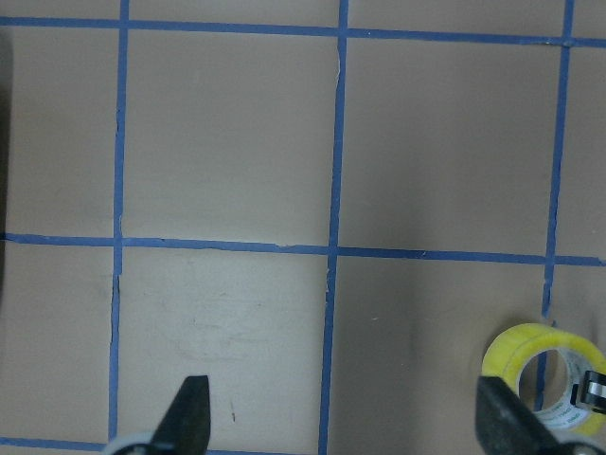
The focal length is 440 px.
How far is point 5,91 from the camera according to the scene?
0.48 m

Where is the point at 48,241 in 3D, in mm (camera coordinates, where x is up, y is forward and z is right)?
(-13, 491, -287)

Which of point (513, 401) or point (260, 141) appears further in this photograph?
point (260, 141)

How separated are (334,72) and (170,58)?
0.18 meters

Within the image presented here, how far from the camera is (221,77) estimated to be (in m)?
0.48

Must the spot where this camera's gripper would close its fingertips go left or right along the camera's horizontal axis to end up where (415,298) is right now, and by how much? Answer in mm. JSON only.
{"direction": "right", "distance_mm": 110}

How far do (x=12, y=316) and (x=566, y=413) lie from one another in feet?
2.02

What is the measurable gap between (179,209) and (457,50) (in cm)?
35.1

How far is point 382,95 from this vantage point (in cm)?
48.0

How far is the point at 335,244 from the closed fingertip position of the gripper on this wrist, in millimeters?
331

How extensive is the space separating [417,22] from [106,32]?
1.113 feet

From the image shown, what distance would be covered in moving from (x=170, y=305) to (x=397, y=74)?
1.174ft

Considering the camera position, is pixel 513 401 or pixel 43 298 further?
pixel 43 298

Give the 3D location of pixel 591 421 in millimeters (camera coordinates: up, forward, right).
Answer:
(-193, 438, 287)

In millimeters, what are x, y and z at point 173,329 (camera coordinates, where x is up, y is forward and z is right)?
(-113, 494, -148)

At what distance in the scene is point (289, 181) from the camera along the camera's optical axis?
48.6 cm

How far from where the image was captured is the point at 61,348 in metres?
0.50

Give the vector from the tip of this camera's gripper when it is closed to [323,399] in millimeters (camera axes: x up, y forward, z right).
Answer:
(-135, 336, 8)

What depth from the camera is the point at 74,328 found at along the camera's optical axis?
0.49m

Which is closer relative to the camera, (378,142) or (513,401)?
(513,401)

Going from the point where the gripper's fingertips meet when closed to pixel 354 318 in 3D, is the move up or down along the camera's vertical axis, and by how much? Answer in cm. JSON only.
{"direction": "down", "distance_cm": 4.3}

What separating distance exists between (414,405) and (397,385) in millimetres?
30

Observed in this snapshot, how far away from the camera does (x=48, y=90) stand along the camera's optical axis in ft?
1.59

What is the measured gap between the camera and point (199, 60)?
1.576 ft

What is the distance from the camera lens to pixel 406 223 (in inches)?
19.14
